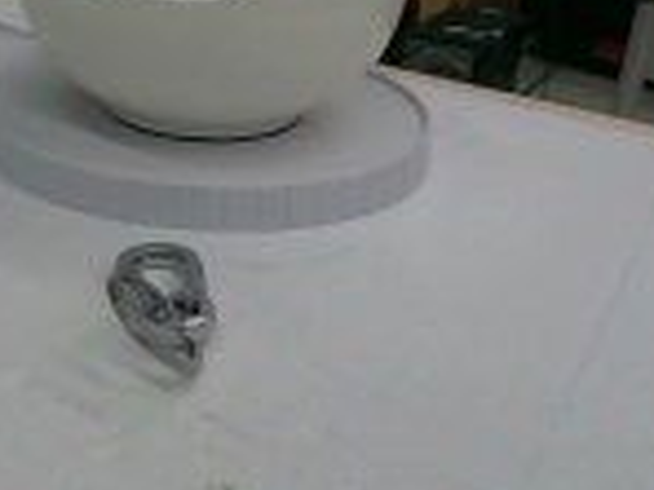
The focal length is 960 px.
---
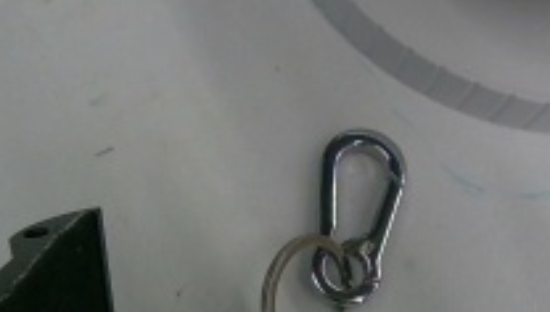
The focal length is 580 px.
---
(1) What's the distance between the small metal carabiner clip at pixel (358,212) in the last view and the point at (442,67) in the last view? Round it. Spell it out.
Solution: Five centimetres
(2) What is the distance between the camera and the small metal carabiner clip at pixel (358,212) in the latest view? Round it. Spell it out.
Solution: Fifteen centimetres
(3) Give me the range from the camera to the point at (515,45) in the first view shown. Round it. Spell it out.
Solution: One hundred ninety-two centimetres
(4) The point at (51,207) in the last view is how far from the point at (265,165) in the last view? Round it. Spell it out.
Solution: Six centimetres
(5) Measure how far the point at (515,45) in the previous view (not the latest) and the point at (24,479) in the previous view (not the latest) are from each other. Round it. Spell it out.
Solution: One hundred eighty-three centimetres
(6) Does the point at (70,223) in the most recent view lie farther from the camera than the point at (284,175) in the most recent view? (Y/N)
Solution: N
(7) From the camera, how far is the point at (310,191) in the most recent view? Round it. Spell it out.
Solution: Fifteen centimetres
